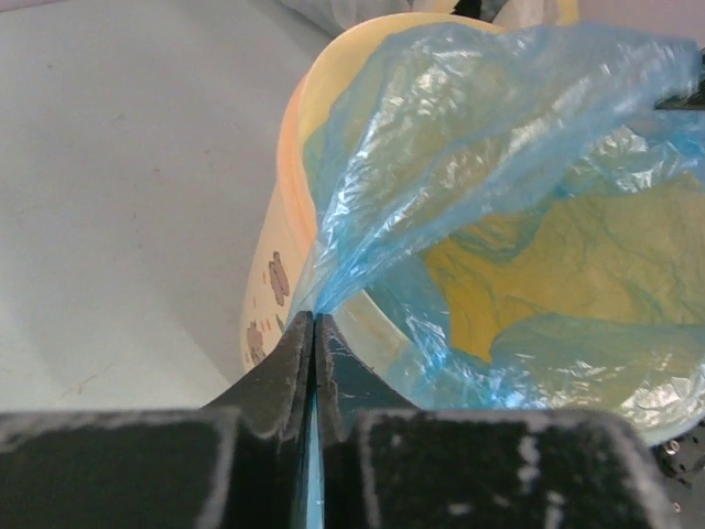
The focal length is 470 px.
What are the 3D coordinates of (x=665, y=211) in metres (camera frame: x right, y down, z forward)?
(0.172, -0.030, 0.272)

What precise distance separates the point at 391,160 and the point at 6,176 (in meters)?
0.374

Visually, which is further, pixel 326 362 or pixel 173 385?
pixel 173 385

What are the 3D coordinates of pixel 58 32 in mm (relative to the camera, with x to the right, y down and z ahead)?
(-312, -247, 478)

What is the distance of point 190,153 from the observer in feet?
1.522

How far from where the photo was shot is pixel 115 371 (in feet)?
1.135

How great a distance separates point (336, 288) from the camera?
0.483ft

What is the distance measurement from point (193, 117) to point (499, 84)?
1.220 feet

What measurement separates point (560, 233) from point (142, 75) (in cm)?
43.9

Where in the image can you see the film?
(467, 143)

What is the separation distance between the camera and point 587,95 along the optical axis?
8.13 inches

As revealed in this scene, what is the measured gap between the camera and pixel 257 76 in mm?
548

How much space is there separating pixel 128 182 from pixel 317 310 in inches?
14.03

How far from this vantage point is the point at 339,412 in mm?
74

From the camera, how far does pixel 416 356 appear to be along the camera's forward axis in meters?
0.162

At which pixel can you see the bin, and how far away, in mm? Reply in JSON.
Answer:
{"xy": [274, 276], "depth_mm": 234}

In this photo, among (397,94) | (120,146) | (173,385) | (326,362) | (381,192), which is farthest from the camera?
(120,146)

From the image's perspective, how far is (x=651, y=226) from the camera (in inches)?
10.89

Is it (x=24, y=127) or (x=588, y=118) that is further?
(x=24, y=127)
